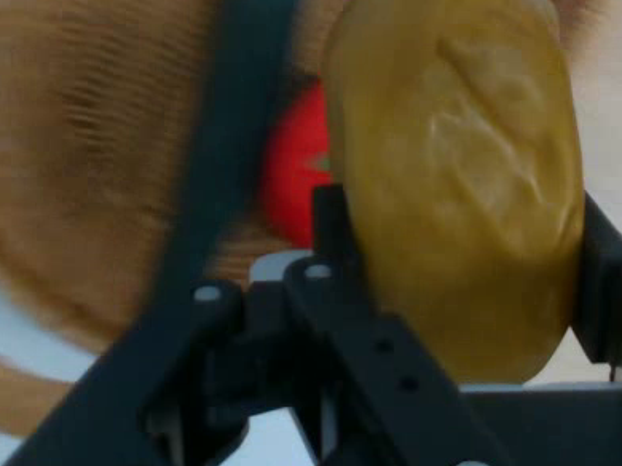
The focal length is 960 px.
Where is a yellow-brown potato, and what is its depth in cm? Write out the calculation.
Location: (461, 158)
Edges: (342, 182), (580, 145)
Apparent span = √((580 - 342)² + (182 - 145)²) = 241 px
Physical span ≈ 4.1 cm
Distance from the camera = focal length × physical span / apparent span = 960 × 4.1 / 241 = 16.3 cm
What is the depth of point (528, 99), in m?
0.159
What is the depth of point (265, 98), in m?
0.381
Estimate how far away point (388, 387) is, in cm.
10.9
